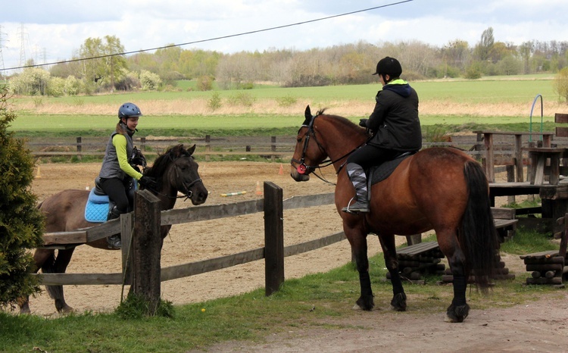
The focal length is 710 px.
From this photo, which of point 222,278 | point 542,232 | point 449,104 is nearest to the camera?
point 222,278

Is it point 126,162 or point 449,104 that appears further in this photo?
point 449,104

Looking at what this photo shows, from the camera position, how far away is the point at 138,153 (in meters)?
9.41

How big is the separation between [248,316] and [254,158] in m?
25.0

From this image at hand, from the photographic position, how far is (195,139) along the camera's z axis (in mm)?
35875

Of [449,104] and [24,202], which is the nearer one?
[24,202]

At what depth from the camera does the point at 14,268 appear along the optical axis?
5828mm

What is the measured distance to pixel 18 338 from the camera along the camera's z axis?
19.1 ft

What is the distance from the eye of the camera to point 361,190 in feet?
25.9

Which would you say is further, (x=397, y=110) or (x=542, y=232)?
(x=542, y=232)

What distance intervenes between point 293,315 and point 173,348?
188 centimetres

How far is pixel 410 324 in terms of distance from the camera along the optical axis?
7293 millimetres

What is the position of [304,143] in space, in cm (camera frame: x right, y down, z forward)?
(26, -42, 899)

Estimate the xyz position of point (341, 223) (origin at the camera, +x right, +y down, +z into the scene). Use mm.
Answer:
(1294, 1054, 16078)

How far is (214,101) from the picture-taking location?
6925cm

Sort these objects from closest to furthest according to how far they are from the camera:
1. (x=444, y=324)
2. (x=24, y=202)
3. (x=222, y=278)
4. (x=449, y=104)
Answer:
(x=24, y=202)
(x=444, y=324)
(x=222, y=278)
(x=449, y=104)

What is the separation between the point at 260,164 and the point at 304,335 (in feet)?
78.6

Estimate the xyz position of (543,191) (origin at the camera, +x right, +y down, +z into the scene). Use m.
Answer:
(4.21, 0.24, 11.55)

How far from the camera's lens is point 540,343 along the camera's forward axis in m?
6.33

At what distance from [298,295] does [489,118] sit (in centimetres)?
4702

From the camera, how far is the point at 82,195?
9.66m

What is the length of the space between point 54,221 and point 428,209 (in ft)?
16.6

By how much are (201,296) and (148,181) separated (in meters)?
1.86
